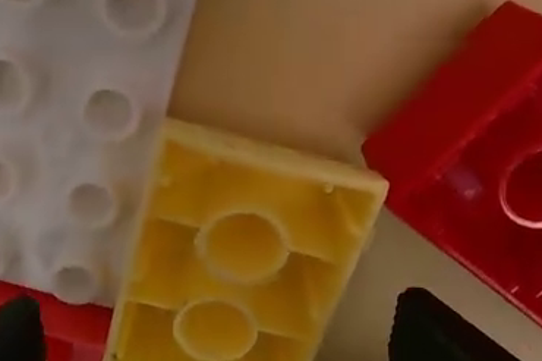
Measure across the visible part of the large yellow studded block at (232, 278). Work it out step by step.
Real span ≈ 3.3 cm
Endpoints: (134, 252), (335, 306)
Span in the image = sqrt((335 - 134)^2 + (306 - 252)^2) = 208 px
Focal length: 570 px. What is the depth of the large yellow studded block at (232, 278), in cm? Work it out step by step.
Depth = focal length * real span / span in the image = 570 * 3.3 / 208 = 9.0 cm
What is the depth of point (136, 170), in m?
0.091
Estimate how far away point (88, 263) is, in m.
0.097
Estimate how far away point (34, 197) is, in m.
0.094
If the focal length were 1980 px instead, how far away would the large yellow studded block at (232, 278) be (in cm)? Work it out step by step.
Depth = focal length * real span / span in the image = 1980 * 3.3 / 208 = 31.4 cm
